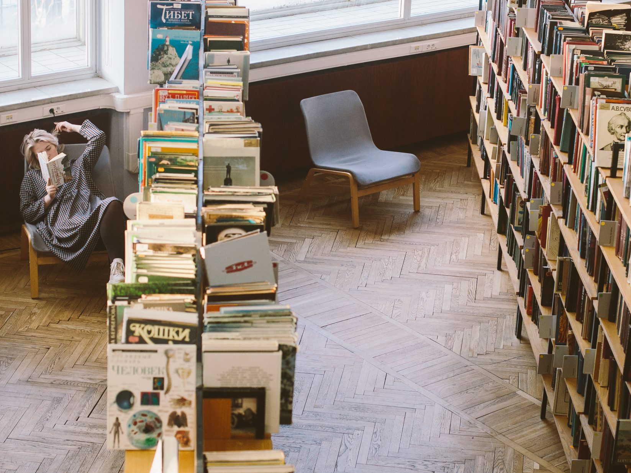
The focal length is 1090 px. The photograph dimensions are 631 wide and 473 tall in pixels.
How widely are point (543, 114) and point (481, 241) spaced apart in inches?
87.9

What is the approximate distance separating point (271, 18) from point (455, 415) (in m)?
4.58

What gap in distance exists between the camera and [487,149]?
25.6ft

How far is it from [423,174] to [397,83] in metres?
0.87

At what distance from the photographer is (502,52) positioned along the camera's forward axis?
760cm

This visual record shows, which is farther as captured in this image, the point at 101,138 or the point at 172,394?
the point at 101,138

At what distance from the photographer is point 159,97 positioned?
524 cm

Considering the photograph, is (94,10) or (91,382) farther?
(94,10)

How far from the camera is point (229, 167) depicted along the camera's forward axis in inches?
185

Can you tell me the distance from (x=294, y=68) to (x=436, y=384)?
3.58m

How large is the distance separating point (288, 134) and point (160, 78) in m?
3.54

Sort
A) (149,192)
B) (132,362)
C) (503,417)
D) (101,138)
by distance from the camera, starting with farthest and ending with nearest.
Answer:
(101,138) > (503,417) > (149,192) > (132,362)

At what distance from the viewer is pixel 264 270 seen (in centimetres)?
386

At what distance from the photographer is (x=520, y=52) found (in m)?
6.88

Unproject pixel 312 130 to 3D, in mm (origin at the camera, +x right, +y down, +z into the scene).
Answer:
(-24, -824, 8483)

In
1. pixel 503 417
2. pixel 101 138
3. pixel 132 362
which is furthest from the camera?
pixel 101 138

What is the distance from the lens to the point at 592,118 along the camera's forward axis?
15.8 feet

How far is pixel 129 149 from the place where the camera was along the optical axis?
26.6 ft

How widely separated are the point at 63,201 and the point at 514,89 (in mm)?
3013

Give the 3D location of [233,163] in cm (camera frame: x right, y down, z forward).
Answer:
(-35, -32, 471)

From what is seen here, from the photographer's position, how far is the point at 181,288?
3573mm

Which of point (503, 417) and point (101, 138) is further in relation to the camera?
point (101, 138)

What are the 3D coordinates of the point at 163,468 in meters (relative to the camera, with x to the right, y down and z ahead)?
(-0.43, 0.66, 3.11)
